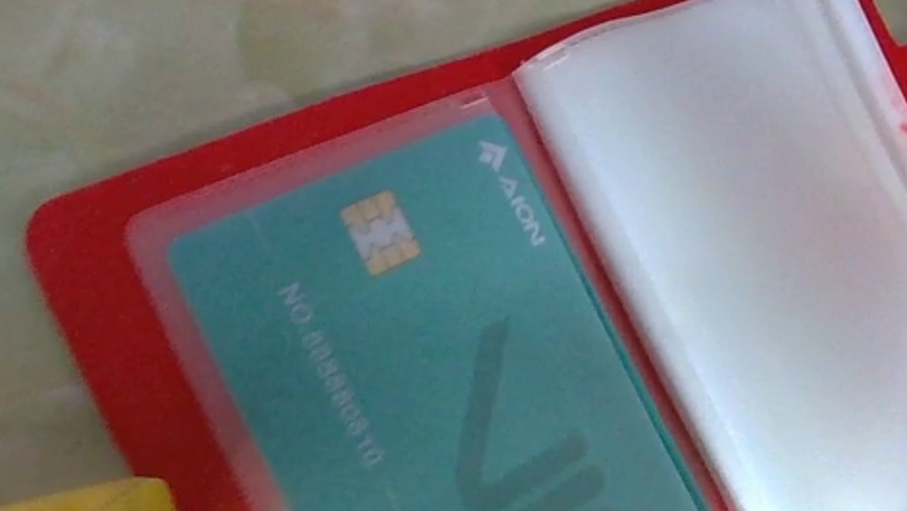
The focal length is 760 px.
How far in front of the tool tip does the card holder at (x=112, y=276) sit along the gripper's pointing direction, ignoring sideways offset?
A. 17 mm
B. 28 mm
A. 17 mm
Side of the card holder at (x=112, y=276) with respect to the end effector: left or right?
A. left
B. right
A. left
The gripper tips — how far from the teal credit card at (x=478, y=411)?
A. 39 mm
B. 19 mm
B. 19 mm
